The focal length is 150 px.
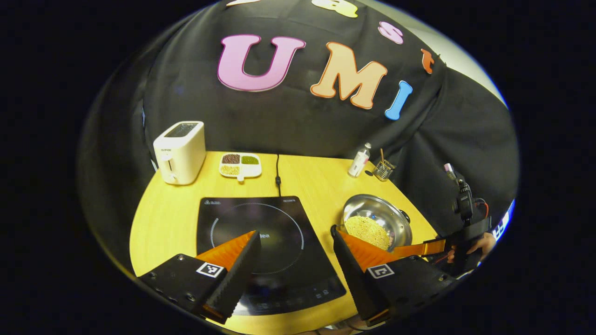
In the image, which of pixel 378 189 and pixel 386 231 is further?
pixel 378 189

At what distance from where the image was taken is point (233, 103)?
0.47 m

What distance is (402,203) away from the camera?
0.55m

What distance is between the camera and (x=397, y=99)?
0.57m

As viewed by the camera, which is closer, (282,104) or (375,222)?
(375,222)

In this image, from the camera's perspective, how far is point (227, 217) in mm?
286

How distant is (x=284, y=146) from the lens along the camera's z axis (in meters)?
0.65

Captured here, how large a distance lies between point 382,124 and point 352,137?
0.20m

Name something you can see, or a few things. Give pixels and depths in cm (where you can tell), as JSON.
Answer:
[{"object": "cooktop", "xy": [247, 218], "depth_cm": 29.8}, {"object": "white toaster", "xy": [180, 151], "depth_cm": 30.1}, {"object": "pot", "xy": [372, 204], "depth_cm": 43.5}, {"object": "small bottle", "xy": [360, 160], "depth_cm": 60.6}, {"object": "glass holder", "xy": [383, 170]}]

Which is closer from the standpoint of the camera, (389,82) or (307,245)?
(307,245)

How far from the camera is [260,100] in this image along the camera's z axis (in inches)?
19.06

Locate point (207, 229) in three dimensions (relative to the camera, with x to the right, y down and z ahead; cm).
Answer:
(-19.2, 13.8, 24.8)

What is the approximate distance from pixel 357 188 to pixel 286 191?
1.026ft

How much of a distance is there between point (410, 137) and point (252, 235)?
106.3 cm

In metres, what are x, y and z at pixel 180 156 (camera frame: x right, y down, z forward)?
(-0.321, -0.048, 0.308)

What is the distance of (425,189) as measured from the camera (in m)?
0.75

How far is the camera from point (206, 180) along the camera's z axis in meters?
0.41

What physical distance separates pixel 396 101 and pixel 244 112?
751 mm
